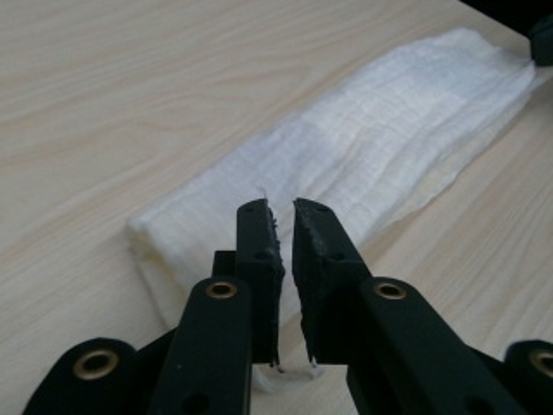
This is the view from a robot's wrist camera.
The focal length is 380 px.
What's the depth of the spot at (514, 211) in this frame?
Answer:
21.4 cm
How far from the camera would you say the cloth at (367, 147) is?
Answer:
20.5 cm
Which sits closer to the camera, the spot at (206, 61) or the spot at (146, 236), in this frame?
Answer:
the spot at (146, 236)
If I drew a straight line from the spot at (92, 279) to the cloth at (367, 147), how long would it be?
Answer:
14.9 cm
